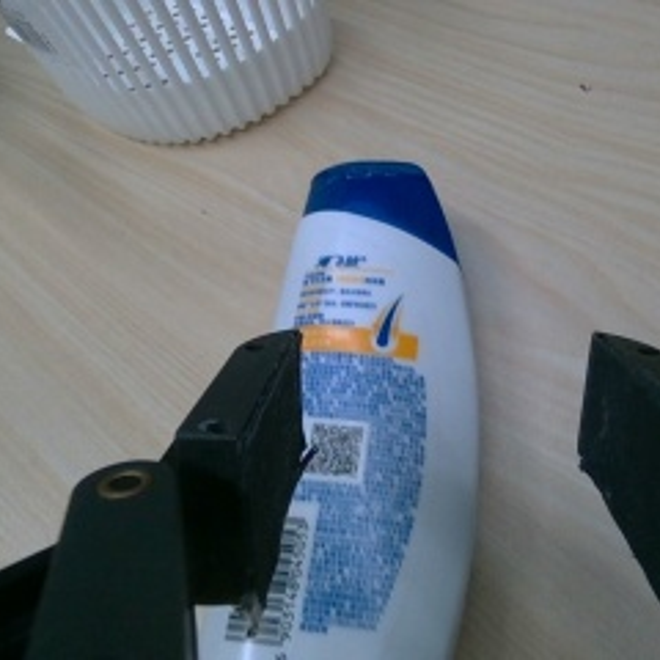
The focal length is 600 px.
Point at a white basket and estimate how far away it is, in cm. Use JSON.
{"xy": [177, 70], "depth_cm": 23.0}
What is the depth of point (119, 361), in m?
0.211
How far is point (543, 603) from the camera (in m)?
0.148
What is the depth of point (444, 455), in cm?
14.4
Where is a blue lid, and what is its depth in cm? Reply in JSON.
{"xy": [383, 191], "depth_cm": 18.4}
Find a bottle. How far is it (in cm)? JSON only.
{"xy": [367, 595], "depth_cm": 12.4}
